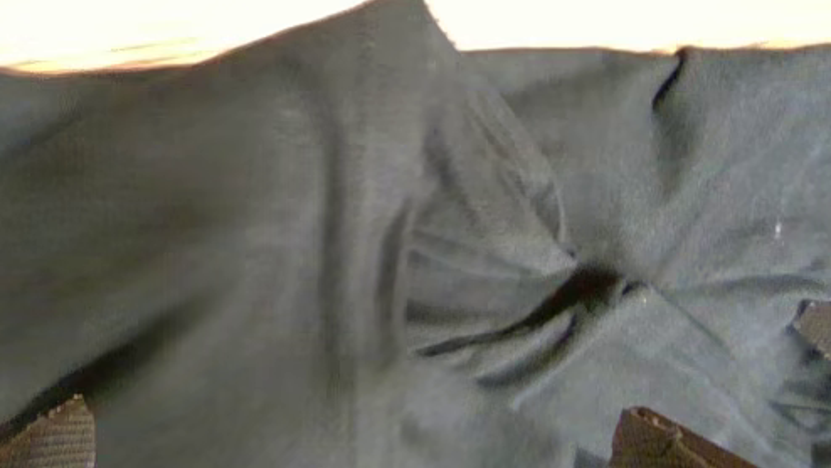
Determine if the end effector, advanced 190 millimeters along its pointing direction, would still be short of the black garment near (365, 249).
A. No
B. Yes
A. No
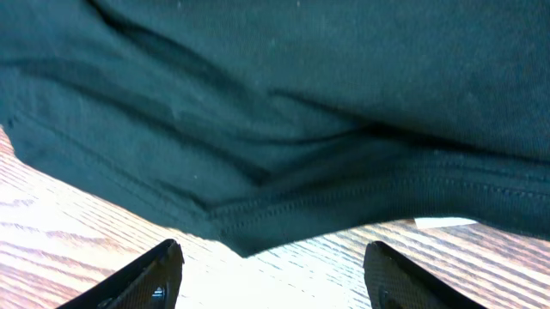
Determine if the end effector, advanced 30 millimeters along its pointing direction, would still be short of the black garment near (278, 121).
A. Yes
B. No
A. Yes
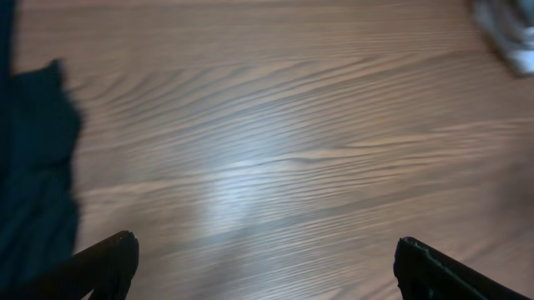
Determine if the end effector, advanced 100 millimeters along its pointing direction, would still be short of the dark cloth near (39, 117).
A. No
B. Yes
B. Yes
